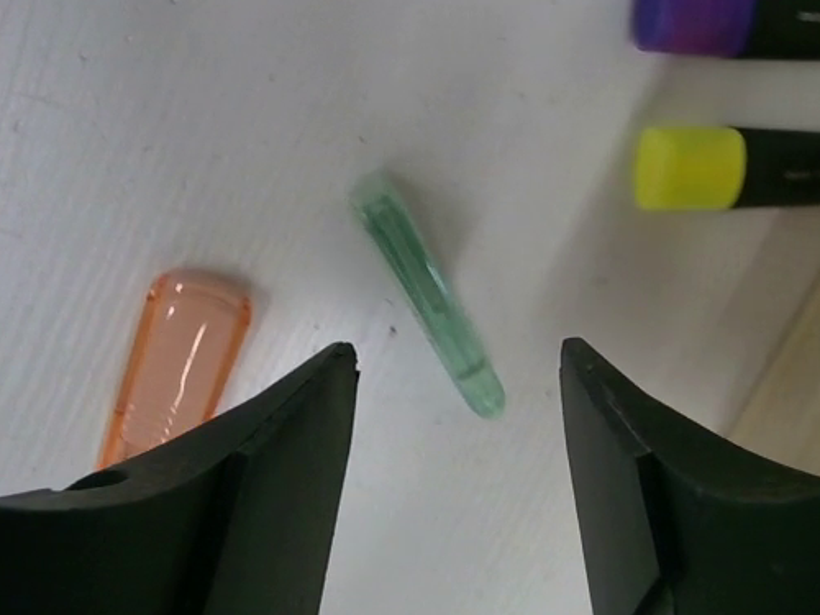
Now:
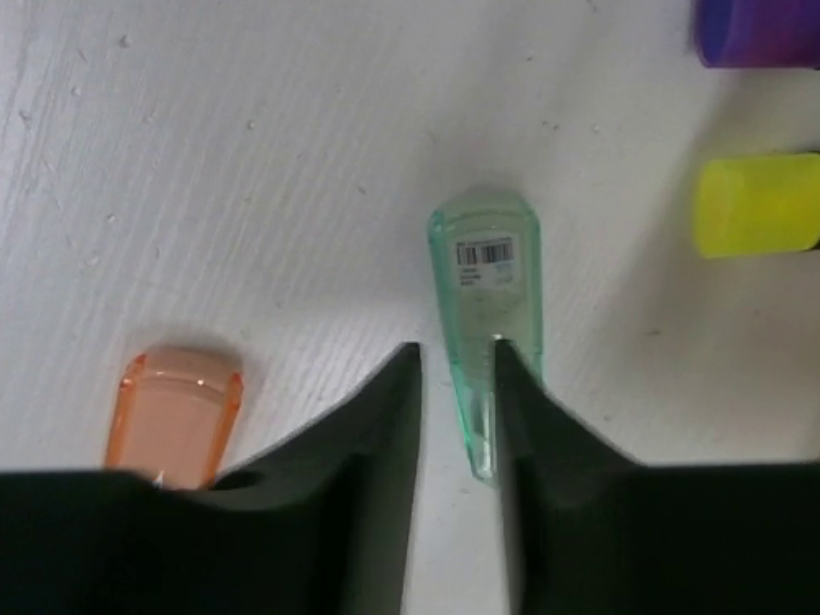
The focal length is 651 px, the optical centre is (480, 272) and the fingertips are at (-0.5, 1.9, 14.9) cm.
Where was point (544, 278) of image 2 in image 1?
[510, 227]
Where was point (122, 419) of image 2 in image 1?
[145, 327]
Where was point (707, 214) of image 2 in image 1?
[645, 172]
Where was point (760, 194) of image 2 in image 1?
[686, 157]
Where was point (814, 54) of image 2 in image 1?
[725, 46]
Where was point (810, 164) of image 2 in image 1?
[727, 135]
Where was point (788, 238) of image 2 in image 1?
[709, 196]
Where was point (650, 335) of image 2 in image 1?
[599, 283]
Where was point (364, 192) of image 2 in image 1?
[365, 141]
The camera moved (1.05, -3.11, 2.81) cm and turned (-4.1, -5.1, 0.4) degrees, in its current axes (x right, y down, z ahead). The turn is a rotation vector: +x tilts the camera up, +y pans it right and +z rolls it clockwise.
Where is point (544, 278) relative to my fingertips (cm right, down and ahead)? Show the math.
Same point in image 1: (510, 227)
Lens distortion: small
Without the rotation = (510, 227) rotated by (4.1, 5.1, -0.4) degrees = (568, 179)
Parallax in y = 179 - 278 = -99 px
Pixels from centre = 179 - 272 = -93 px
Depth = (focal length × move down - pixels from centre × move ahead) / parallax = (651 × (-3.11) - (-93) × 2.81) / (-99) = (-2024.61 - (-261.33)) / (-99) = -1763.28 / (-99) = 17.8 cm
Right of the camera = (x - centre x) × depth / focal length = (544 - 480) × 17.8 / 651 = 1.7 cm
Down from the camera = (y - centre y) × depth / focal length = (278 - 272) × 17.8 / 651 = 0.2 cm
From the fingertips = (right, down, depth) - fingertips = (1.7, 0.2, 17.8) - (-0.5, 1.9, 14.9) = (2.2, -1.7, 2.9) cm
Is that point where the fingertips would close? no
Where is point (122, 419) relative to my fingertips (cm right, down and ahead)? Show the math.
Same point in image 1: (145, 327)
Lens distortion: small
Without the rotation = (145, 327) rotated by (4.1, 5.1, -0.4) degrees = (216, 281)
Parallax in y = 281 - 419 = -138 px
Pixels from centre = 281 - 272 = 9 px
Depth = (focal length × move down - pixels from centre × move ahead) / parallax = (651 × (-3.11) - 9 × 2.81) / (-138) = (-2024.61 - 25.29) / (-138) = -2049.9 / (-138) = 14.9 cm
Right of the camera = (x - centre x) × depth / focal length = (122 - 480) × 14.9 / 651 = -8.2 cm
Down from the camera = (y - centre y) × depth / focal length = (419 - 272) × 14.9 / 651 = 3.4 cm
From the fingertips = (right, down, depth) - fingertips = (-8.2, 3.4, 14.9) - (-0.5, 1.9, 14.9) = (-7.7, 1.5, 0.0) cm
Is that point where the fingertips would close? no
